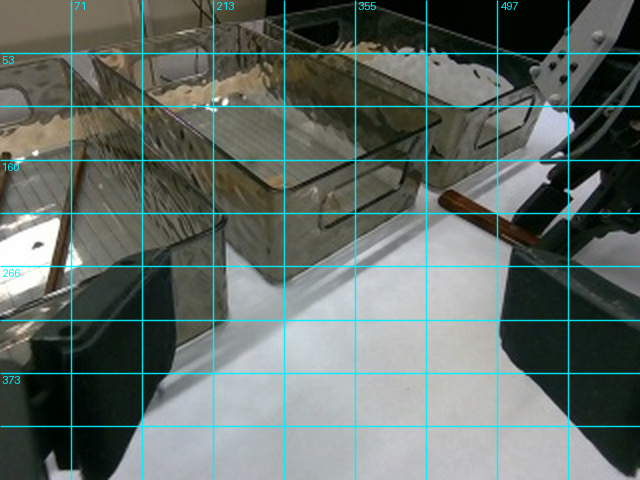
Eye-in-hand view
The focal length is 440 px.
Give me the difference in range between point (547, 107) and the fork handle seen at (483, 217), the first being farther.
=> 17.6 cm
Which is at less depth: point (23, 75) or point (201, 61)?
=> point (23, 75)
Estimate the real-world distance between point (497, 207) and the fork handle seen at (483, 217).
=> 3.6 cm
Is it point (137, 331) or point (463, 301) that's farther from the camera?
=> point (463, 301)
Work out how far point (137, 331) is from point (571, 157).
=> 30.7 cm
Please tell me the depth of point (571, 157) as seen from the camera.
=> 29.7 cm
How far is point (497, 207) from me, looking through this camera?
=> 36.8 cm
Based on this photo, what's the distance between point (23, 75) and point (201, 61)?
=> 16.2 cm
